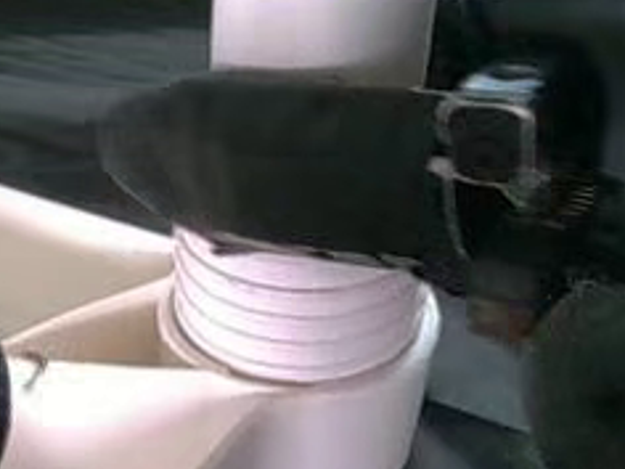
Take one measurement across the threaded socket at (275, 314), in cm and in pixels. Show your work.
True size ≈ 4.8 cm
Edge pixels: (172, 296), (412, 340)
Size in the image = √((412 − 172)² + (340 − 296)²) = 244 px
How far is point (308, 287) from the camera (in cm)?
18.6
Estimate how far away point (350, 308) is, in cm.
19.2
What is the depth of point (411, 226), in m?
0.147
